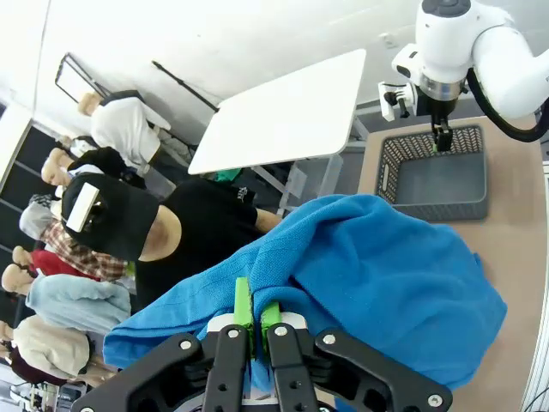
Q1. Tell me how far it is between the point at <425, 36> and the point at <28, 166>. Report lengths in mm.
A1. 5990

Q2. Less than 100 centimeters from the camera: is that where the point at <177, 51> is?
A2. No

